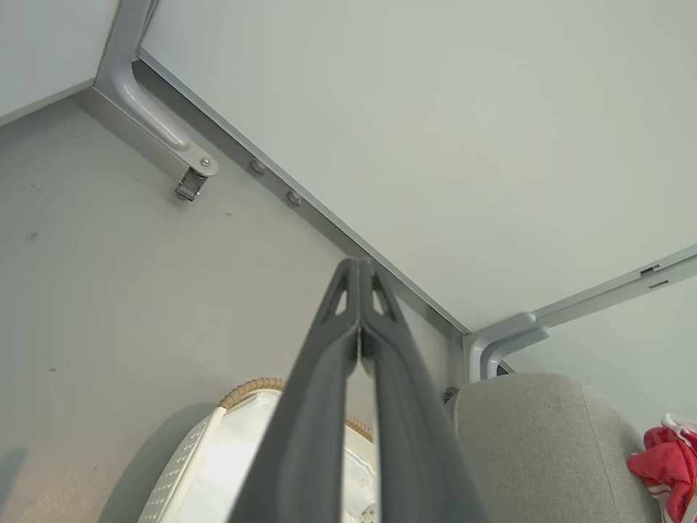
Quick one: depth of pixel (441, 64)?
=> 51.0 cm.
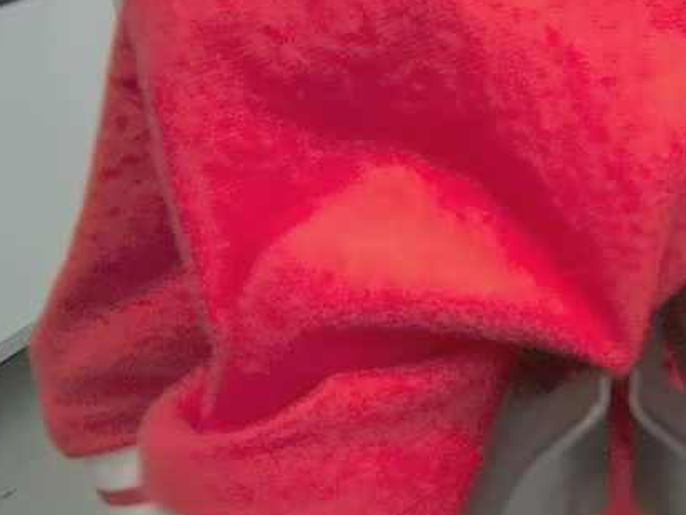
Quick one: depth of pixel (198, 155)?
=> 9.4 cm.
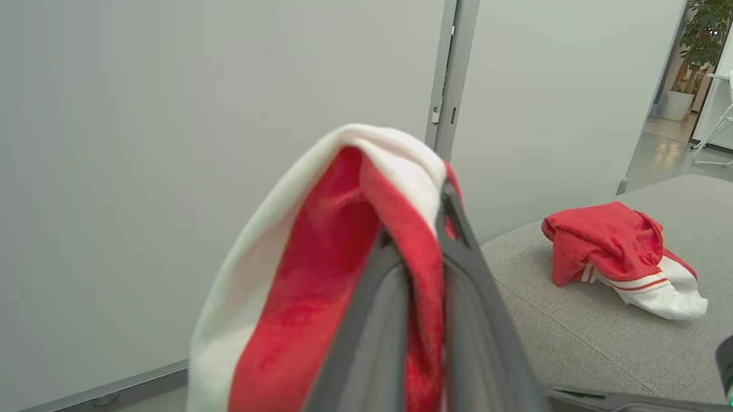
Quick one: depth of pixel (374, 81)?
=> 62.7 cm.
